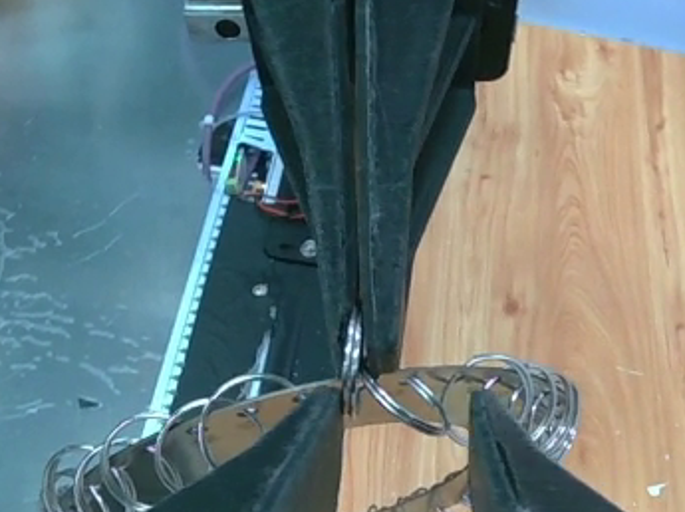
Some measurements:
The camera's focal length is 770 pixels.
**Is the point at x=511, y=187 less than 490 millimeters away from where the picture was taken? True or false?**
False

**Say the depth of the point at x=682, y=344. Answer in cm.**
59.0 centimeters

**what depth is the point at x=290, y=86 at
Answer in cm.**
13.9 centimeters

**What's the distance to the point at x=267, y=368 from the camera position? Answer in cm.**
55.5 centimeters

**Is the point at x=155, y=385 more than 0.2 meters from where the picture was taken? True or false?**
True

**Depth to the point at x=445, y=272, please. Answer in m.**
0.614 meters

